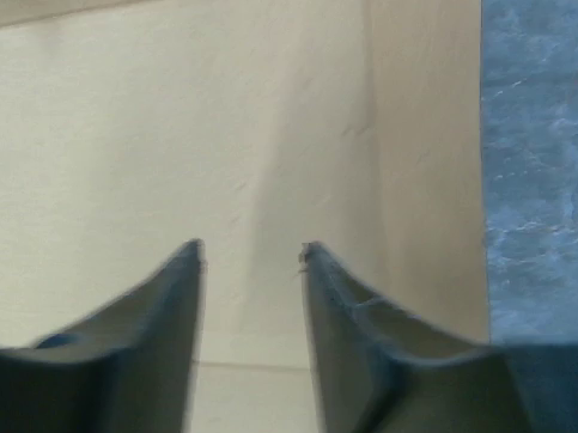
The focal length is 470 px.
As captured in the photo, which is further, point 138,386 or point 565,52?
point 565,52

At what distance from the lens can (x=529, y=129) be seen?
0.909 ft

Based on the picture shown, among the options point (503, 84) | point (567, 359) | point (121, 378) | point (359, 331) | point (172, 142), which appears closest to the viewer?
point (567, 359)

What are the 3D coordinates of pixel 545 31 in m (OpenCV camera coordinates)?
(0.153, -0.110, 0.283)

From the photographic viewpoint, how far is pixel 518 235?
0.886 feet

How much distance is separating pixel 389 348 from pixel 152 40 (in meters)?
0.192

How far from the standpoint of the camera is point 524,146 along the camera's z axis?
0.277 meters

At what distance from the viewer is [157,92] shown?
22.0 cm

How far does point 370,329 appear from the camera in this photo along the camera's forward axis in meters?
0.082

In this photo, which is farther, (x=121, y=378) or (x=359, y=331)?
(x=359, y=331)

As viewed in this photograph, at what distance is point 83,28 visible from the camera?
8.56 inches

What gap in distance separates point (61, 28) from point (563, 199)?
0.281 meters

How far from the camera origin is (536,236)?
0.878 ft

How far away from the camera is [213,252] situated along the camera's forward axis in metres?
0.240

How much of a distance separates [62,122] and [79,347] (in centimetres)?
20.2

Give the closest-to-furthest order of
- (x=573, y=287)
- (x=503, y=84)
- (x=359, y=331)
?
1. (x=359, y=331)
2. (x=573, y=287)
3. (x=503, y=84)

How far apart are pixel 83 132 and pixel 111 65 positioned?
40 mm

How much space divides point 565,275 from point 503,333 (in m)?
0.045

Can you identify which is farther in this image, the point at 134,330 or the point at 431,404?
the point at 134,330

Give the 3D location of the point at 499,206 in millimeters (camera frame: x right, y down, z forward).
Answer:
(121, -6, 275)

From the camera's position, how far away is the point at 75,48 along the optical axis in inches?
8.74

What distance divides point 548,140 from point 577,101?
0.027m

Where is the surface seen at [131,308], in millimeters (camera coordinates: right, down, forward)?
(-31, 18, 91)
